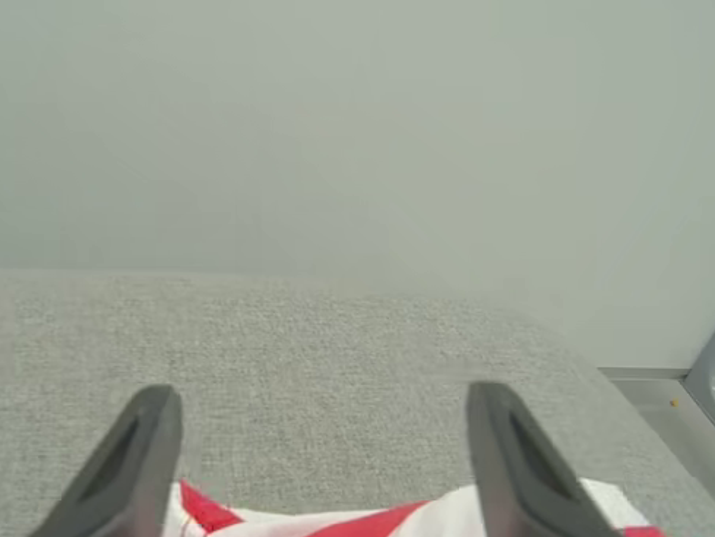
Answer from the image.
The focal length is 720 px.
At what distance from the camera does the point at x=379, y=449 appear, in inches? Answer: 10
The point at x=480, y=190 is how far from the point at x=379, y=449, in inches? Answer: 17
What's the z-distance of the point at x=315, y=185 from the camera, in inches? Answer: 23
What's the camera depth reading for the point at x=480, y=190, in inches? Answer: 25
